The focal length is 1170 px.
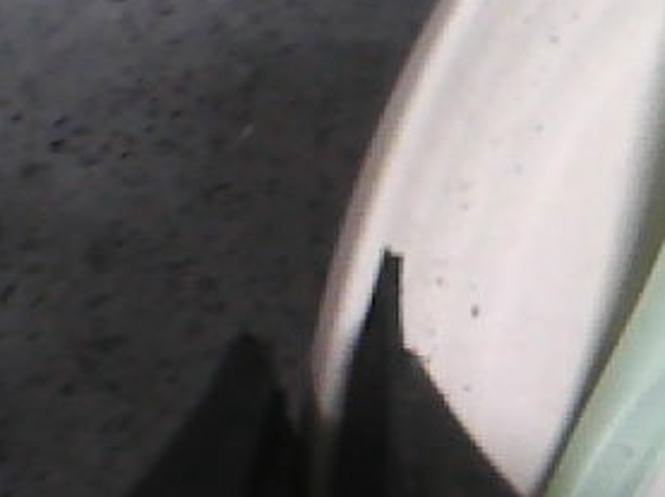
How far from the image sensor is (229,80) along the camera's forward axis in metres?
0.227

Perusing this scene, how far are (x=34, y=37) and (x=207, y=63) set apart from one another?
3.3cm

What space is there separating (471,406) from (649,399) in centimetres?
3.4

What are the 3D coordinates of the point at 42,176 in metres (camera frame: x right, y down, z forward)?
(-0.052, -0.013, 0.210)

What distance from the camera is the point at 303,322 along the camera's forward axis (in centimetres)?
22.9

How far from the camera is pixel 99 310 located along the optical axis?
0.213 metres

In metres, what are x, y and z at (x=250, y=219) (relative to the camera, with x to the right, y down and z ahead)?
(-0.016, -0.006, 0.226)

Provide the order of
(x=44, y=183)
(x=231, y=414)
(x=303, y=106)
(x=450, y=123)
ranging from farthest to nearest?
(x=303, y=106) → (x=44, y=183) → (x=450, y=123) → (x=231, y=414)

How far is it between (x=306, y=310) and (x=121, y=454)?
0.044 meters

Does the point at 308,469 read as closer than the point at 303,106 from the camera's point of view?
Yes

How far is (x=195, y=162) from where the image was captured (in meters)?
0.223

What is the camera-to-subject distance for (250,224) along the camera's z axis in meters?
0.226

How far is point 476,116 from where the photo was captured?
0.159 metres

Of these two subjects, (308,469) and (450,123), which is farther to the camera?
(450,123)

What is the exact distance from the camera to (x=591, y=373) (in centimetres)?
18.1

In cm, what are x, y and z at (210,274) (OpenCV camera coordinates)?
(-2.3, 0.5, 22.2)

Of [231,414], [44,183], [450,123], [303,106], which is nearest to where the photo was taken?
[231,414]

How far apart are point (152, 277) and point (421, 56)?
10.8 centimetres

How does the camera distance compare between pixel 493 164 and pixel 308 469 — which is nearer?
pixel 308 469

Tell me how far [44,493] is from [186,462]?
0.119m

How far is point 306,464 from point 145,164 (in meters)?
0.114

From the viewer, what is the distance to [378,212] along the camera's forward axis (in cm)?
12.0

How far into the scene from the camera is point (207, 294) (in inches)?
8.71
